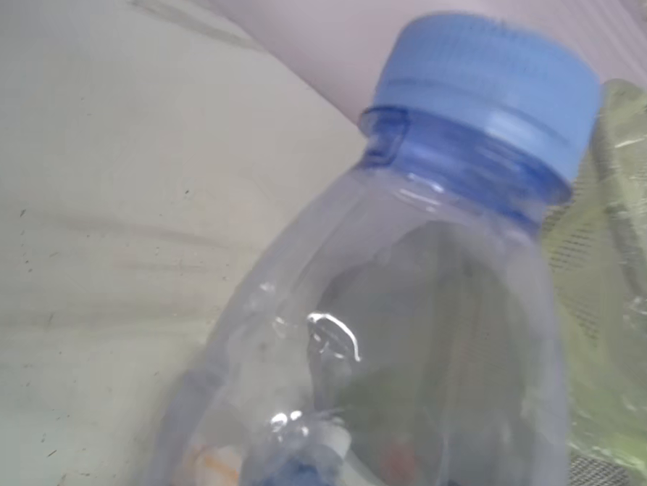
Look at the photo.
1. closest to cam between the spot at pixel <104, 162> and the spot at pixel <9, 384>?
the spot at pixel <9, 384>
2. Estimate how far from the lens the spot at pixel <140, 251> is.
37.9 cm
3. Would the spot at pixel <230, 143> be more than 100 cm from the camera in this shot?
no
4. Report the depth value at the spot at pixel <84, 254>.
35.2 cm
5. Length of the straight line joining the spot at pixel <140, 251> and the spot at pixel <84, 254>?
4.1 cm
6. What's the camera depth reading for the spot at pixel <616, 219>?
23.4 cm
7. How far from the camera would you say the spot at pixel <141, 262> is?
37.6 cm
